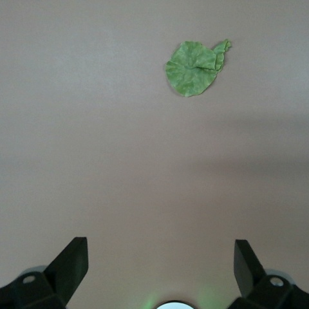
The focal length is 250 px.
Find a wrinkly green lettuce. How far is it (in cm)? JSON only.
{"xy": [194, 66], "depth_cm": 53.6}
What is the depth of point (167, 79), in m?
0.555
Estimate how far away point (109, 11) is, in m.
0.523
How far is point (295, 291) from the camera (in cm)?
10.4
